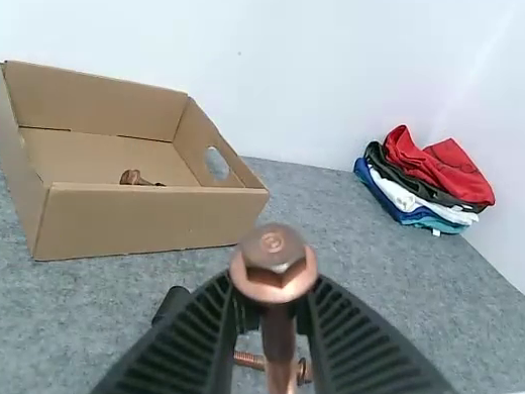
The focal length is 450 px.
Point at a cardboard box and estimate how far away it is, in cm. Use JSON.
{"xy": [131, 219], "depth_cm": 35.0}
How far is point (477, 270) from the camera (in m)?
0.681
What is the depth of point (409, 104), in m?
0.742
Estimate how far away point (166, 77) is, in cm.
51.4
